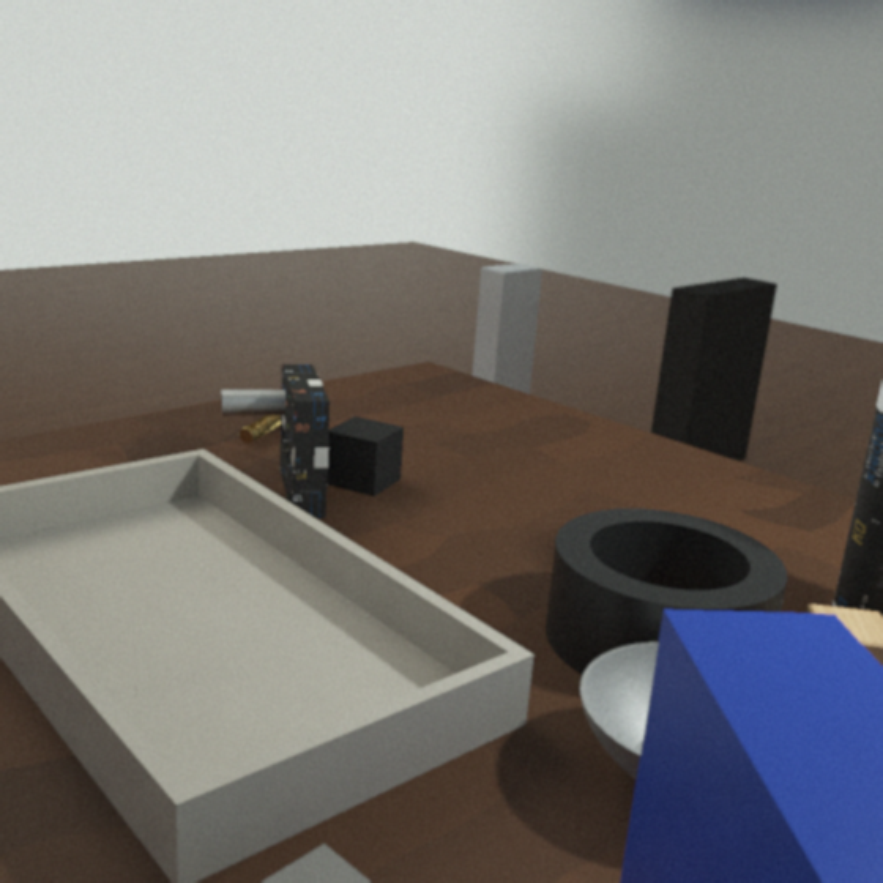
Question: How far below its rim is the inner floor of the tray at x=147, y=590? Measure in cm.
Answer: 2.6

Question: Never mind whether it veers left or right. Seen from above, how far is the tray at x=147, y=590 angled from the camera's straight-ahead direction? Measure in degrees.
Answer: 42

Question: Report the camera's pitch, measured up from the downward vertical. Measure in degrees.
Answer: 71

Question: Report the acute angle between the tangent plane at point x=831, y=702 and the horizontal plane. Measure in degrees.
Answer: 0

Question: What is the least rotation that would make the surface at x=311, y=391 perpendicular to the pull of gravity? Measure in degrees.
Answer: 0

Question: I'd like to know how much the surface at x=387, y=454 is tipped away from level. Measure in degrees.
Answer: 90

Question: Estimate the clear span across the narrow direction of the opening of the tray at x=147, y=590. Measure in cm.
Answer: 14.4

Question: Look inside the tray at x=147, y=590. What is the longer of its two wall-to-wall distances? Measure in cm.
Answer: 26.9

